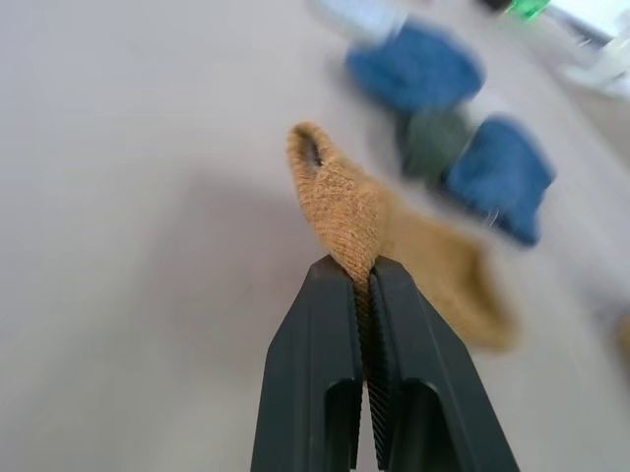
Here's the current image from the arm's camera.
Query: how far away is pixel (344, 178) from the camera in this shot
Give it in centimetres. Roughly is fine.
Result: 9 cm or so.
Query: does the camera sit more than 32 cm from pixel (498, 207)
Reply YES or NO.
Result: NO
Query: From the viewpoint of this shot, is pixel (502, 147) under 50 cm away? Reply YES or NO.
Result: YES
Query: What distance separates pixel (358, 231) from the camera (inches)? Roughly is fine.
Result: 3 in.
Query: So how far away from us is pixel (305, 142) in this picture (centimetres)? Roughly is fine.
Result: The camera is 11 cm from pixel (305, 142).
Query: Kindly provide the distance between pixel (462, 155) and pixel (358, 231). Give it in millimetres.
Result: roughly 207 mm
